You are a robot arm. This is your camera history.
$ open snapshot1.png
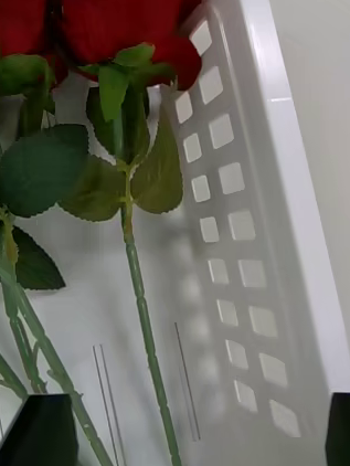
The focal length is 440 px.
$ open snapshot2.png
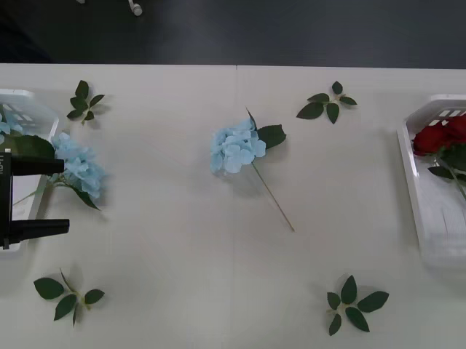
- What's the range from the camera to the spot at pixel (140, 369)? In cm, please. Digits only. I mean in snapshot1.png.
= 26.7
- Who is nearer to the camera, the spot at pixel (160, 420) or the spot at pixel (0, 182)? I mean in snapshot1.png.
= spot at pixel (0, 182)
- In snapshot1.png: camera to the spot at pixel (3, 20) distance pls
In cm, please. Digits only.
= 16.3
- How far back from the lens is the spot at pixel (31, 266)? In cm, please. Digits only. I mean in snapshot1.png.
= 22.9
